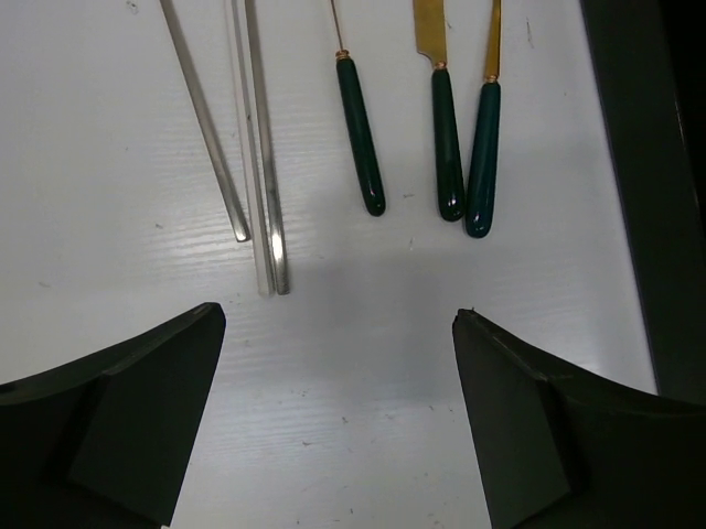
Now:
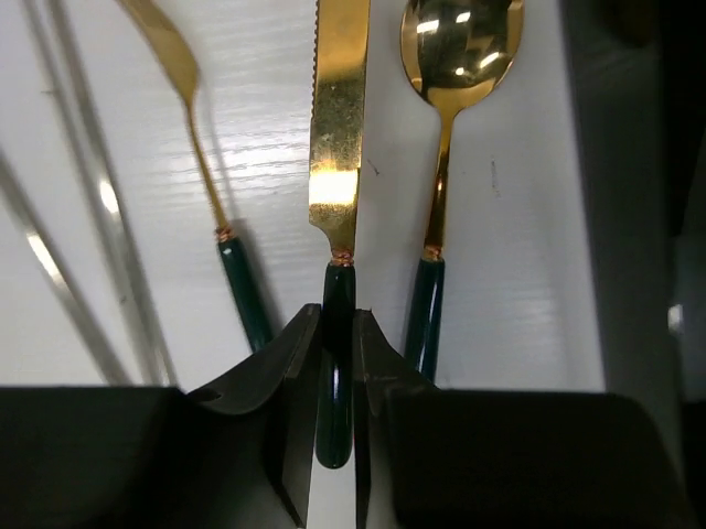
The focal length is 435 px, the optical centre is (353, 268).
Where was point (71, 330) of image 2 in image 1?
[194, 145]
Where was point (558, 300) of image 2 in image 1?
[578, 127]
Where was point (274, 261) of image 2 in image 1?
[372, 90]
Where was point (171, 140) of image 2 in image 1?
out of view
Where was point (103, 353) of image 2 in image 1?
[219, 166]
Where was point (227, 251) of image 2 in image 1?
[344, 66]
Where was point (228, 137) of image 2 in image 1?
out of view
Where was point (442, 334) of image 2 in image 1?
[497, 153]
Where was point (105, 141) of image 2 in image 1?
out of view
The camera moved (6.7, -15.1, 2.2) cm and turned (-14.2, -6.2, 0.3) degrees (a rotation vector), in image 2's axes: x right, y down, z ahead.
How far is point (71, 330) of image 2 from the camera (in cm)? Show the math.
Match in image 1: (194, 145)
Lens distortion: small
Without the rotation = (194, 145) rotated by (14.2, 6.2, -0.3) degrees = (231, 25)
Shift in y = 25 - 330 = -305 px
Pixels from centre = 25 - 268 = -243 px
Depth = (focal length · move down - pixels from centre · move ahead) / shift = (435 · (-15.1) - (-243) · 2.2) / (-305) = (-6568.5 - (-534.6)) / (-305) = -6033.9 / (-305) = 19.8 cm
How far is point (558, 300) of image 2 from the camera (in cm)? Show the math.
Match in image 1: (578, 127)
Lens distortion: small
Without the rotation = (578, 127) rotated by (14.2, 6.2, -0.3) degrees = (676, -23)
Shift in y = -23 - 300 = -323 px
Pixels from centre = -23 - 268 = -291 px
Depth = (focal length · move down - pixels from centre · move ahead) / shift = (435 · (-15.1) - (-291) · 2.2) / (-323) = (-6568.5 - (-640.2)) / (-323) = -5928.3 / (-323) = 18.4 cm
